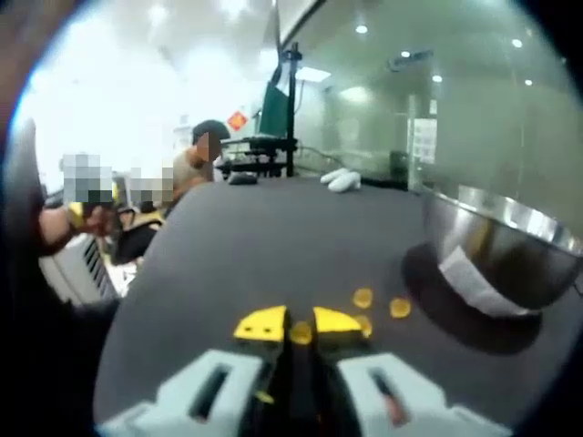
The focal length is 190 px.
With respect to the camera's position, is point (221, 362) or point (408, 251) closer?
point (221, 362)

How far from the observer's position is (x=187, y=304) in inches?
4.70

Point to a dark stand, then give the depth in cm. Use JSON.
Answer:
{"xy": [290, 109], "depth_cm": 80.5}

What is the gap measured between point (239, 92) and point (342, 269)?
328.9 centimetres

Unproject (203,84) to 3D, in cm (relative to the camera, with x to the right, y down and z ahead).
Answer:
(-158.1, -225.8, 226.6)

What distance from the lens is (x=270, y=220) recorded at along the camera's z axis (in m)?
0.29

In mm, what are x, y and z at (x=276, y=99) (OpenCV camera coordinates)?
(-103, -544, 731)

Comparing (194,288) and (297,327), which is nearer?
(297,327)

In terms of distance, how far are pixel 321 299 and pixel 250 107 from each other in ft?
10.71

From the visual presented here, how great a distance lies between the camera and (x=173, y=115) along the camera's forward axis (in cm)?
235.6

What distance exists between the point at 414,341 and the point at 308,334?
0.238ft

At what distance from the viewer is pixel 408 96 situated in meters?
0.52

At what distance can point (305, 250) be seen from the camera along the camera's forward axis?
0.687 feet

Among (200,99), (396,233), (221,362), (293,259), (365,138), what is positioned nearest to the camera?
(221,362)

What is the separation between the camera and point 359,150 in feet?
2.88

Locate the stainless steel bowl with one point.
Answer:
(510,240)

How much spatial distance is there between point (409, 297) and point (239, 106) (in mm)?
3316

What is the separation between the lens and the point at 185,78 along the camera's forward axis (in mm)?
2134

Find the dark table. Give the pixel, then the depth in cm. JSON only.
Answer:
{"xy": [255, 247], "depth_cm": 21.3}

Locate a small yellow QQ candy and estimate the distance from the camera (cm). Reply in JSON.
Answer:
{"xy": [300, 333], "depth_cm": 10.9}

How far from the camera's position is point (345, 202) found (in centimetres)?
41.4
